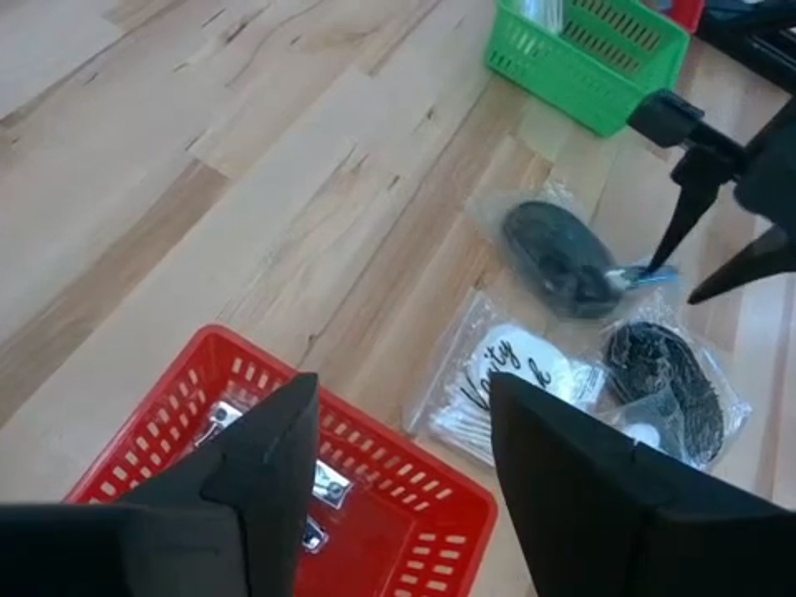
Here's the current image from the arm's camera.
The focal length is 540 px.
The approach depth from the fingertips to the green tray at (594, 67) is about 0.342 m.
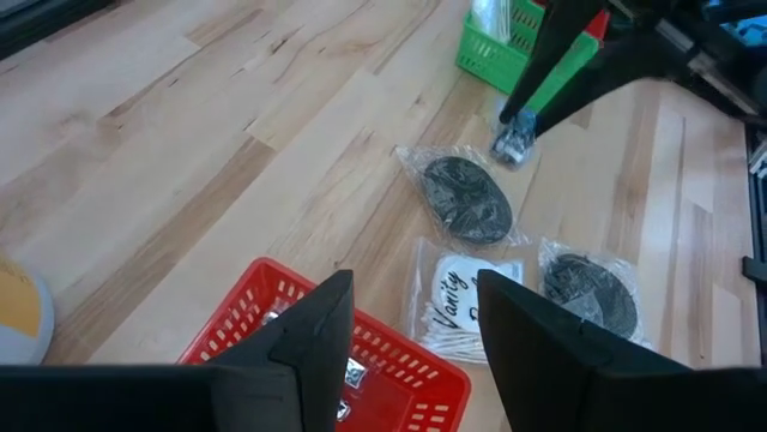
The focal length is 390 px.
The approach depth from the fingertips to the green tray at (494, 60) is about 0.370 m.
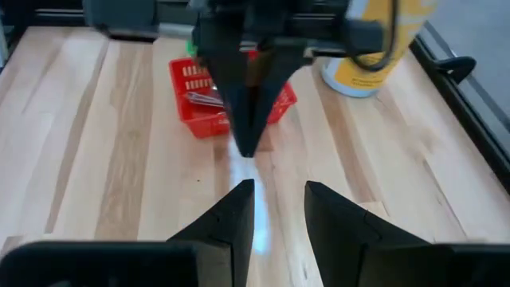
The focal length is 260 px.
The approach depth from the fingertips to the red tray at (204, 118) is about 0.216 m.
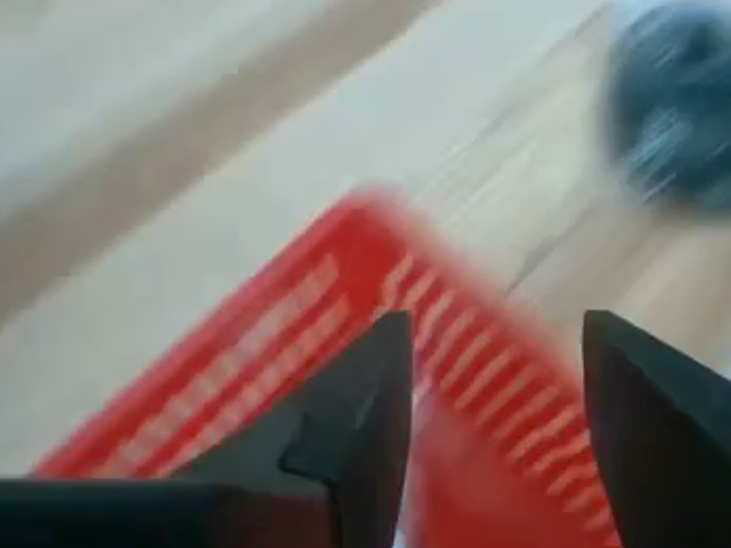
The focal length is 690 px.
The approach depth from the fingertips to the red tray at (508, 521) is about 0.058 m.
